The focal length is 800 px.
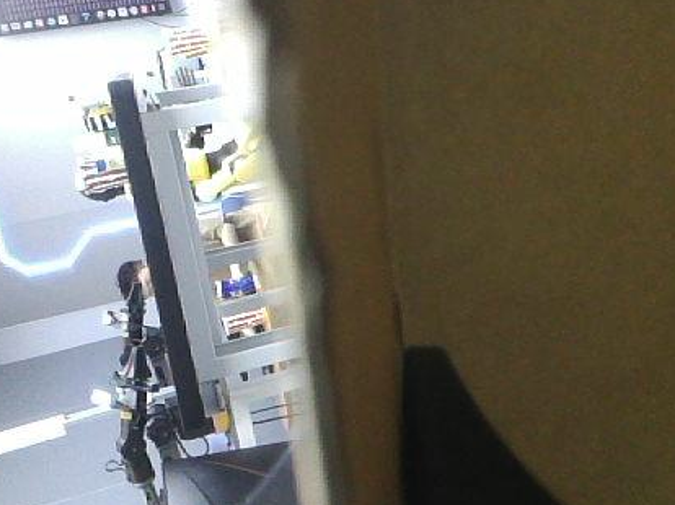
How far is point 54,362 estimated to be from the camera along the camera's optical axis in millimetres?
4455

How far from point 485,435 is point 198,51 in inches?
148.54

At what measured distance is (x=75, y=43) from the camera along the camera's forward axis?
164.37 inches

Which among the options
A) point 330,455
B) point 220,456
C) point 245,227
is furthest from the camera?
point 245,227

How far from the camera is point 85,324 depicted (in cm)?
457.7

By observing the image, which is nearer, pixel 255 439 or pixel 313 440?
pixel 313 440

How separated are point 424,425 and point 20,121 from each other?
4501 millimetres

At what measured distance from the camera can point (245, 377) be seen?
6.232 ft

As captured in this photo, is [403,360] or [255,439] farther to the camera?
[255,439]

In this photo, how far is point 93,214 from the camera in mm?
4454

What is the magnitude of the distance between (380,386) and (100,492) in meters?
3.380

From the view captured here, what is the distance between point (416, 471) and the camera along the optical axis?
0.092 metres

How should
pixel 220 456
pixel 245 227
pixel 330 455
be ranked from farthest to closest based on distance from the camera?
pixel 245 227
pixel 220 456
pixel 330 455

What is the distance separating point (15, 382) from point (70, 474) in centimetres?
115.7

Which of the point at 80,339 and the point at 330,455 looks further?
the point at 80,339

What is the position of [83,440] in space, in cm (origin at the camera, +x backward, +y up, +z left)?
(-356.5, -79.0, 106.3)

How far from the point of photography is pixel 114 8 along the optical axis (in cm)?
416.7

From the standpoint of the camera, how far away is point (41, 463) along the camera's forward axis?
3467 mm

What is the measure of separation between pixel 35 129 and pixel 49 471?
1.787 m

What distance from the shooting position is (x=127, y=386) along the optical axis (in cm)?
187.3

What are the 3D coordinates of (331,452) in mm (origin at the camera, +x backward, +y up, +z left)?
(-89, -21, 1)

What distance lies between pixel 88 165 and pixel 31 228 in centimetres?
139.2

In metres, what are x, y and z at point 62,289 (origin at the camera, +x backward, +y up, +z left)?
(-4.553, -0.194, 1.493)
